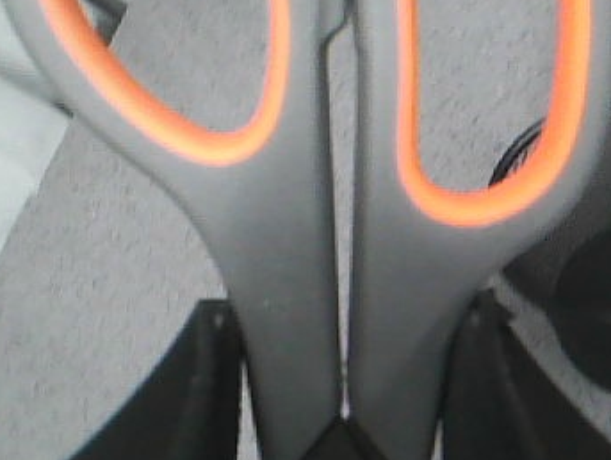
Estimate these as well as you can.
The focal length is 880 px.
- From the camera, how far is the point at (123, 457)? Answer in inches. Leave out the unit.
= 3.2
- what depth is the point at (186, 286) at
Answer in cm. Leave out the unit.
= 51.3
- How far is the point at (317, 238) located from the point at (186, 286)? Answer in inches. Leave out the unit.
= 16.0
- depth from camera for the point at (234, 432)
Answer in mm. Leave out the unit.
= 98
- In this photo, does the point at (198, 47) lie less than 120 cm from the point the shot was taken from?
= yes
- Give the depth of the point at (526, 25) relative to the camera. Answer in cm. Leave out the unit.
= 49.5
